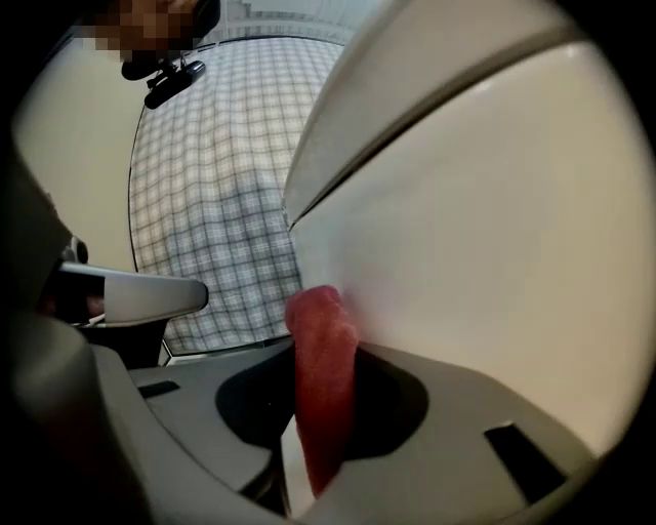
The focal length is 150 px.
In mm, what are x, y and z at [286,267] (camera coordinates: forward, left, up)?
(522, 141, -21)

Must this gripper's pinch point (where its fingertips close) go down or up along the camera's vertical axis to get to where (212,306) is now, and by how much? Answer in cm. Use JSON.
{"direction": "down", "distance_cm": 10.7}

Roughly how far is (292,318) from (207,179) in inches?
24.52

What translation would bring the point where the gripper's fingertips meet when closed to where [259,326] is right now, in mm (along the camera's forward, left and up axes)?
(384, 229, -176)

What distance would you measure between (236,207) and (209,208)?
9.7 centimetres

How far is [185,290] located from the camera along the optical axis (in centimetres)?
8.3

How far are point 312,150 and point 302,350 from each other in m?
0.14

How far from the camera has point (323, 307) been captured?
0.10 m

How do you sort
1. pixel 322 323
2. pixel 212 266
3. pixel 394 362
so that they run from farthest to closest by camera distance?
pixel 212 266 > pixel 322 323 > pixel 394 362

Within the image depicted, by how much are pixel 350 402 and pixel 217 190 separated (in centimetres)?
64.6

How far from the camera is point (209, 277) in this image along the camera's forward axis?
0.45 meters

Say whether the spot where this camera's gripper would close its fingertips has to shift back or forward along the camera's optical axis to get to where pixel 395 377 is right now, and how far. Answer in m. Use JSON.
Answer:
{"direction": "back", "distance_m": 0.054}

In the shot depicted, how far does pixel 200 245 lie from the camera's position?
0.44 metres

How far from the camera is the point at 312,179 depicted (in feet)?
0.44

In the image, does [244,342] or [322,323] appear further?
[244,342]

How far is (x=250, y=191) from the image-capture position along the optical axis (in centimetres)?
47.3

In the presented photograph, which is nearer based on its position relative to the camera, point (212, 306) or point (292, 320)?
point (292, 320)

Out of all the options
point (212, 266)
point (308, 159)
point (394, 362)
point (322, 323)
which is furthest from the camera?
point (212, 266)

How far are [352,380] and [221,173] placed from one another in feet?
2.17

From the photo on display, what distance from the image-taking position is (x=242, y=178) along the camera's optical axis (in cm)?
46.1

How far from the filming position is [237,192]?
46.4 cm

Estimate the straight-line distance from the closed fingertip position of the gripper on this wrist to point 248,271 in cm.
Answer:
47.8

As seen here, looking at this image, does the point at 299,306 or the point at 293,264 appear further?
the point at 293,264

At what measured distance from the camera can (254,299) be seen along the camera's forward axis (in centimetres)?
49.9

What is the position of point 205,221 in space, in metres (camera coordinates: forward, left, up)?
(0.433, 0.411, 0.131)

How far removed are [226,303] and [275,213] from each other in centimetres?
35.1

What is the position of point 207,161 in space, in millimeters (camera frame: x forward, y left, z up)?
(428, 446, 370)
